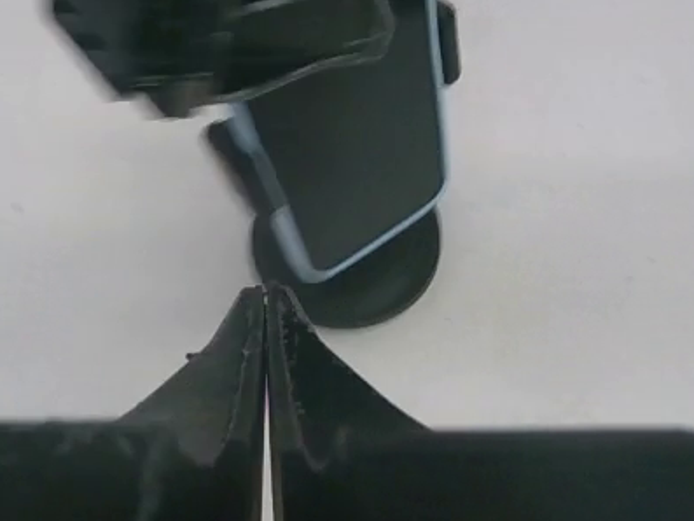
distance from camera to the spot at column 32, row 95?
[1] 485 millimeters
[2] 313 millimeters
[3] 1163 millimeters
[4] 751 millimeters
1
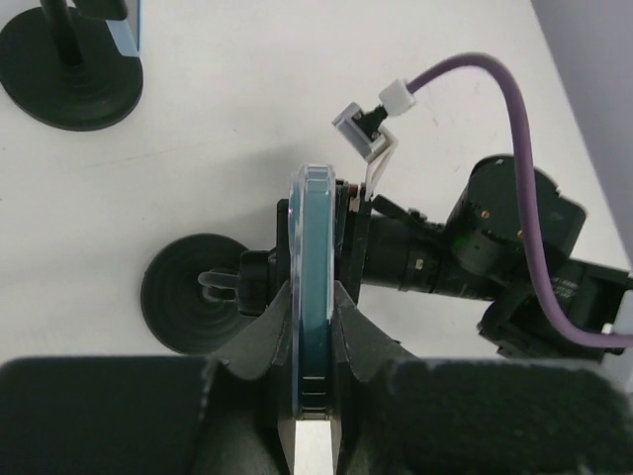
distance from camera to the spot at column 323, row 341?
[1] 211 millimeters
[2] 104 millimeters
2
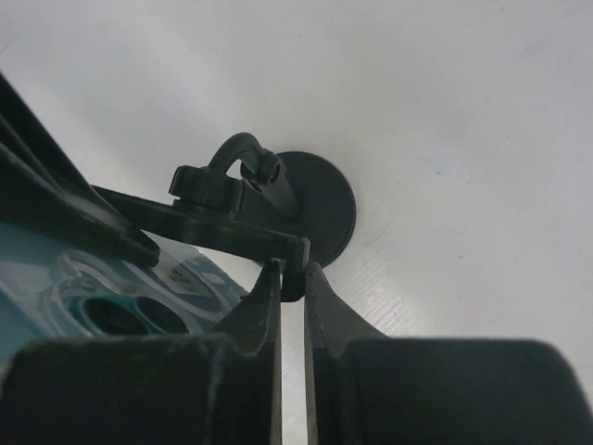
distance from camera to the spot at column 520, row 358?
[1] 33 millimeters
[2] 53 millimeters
1
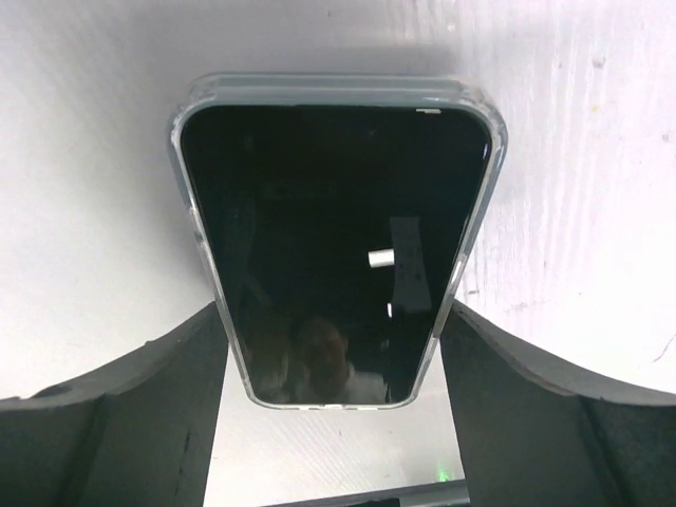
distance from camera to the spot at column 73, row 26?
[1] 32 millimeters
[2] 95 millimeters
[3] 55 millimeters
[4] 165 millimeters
2
